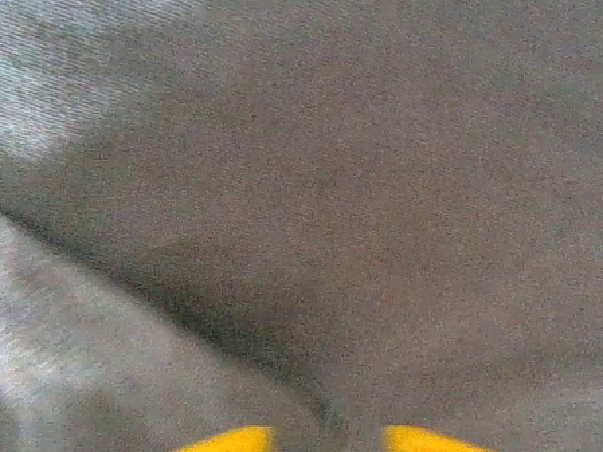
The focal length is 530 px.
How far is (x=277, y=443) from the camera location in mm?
130

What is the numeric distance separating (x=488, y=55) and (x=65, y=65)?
8.7 centimetres

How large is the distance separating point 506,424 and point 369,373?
39mm

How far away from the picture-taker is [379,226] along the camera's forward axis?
4.65 inches

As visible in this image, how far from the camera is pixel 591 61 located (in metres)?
0.111

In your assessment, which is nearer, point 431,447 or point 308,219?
point 431,447

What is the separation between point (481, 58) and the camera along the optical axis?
0.362 ft

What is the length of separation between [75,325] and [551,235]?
11.2 cm

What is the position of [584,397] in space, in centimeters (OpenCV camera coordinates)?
(7.3, 4.4, 12.9)

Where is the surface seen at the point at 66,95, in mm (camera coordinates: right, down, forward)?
(-48, -26, 111)

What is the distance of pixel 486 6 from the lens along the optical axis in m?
0.108

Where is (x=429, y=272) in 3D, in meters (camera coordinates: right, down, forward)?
(0.030, 0.011, 0.121)

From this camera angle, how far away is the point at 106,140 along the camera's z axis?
113 millimetres

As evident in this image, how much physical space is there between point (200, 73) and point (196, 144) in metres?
0.014

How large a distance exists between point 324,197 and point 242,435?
0.054 meters

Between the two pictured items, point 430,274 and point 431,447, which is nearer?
point 431,447

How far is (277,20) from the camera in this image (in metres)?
0.108

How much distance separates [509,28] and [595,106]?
2.6 cm

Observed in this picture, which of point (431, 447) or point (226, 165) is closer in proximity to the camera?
point (431, 447)

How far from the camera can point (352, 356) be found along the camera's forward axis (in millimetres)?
125

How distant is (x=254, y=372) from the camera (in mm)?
125
